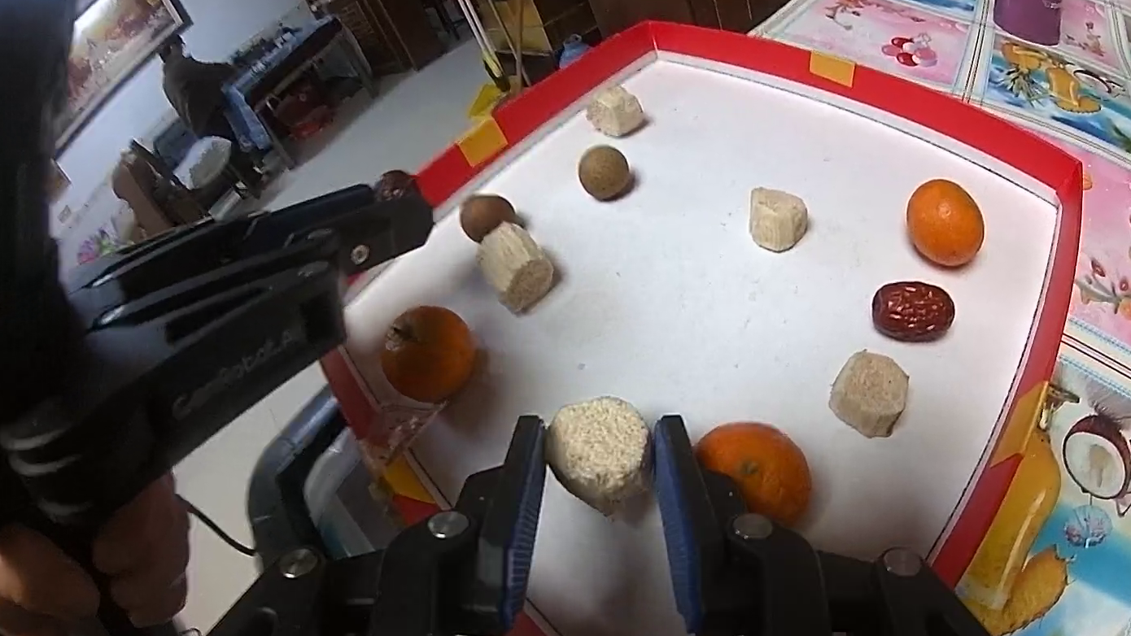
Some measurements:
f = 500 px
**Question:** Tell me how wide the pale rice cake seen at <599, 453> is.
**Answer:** 2.9 cm

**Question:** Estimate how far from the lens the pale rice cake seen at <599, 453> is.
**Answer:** 11.5 cm

